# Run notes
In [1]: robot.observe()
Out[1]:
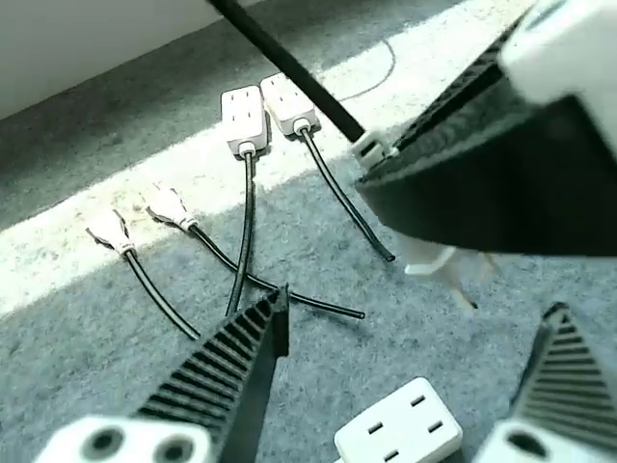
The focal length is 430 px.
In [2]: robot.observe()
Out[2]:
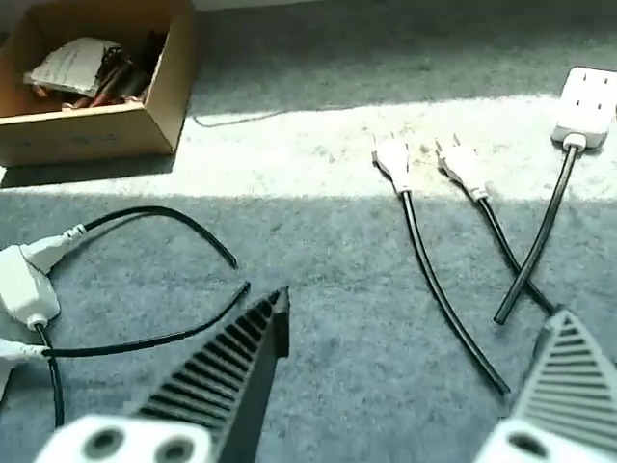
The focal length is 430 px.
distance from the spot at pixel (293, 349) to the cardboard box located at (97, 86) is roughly 27.5 centimeters
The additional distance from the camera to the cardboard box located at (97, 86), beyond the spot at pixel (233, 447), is 27.7 centimeters.
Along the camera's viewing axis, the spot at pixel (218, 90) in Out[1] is 37.2 centimeters out.
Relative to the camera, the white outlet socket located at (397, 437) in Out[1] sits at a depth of 18.2 centimeters.
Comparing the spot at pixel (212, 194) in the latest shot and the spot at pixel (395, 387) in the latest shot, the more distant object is the spot at pixel (212, 194) in the latest shot.
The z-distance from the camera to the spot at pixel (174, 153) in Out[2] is 32.8 centimeters.
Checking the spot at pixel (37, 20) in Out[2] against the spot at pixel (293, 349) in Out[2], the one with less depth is the spot at pixel (293, 349) in Out[2].
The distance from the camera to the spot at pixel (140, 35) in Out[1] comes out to 41.3 centimeters.
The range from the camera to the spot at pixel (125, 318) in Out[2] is 26.6 centimeters.
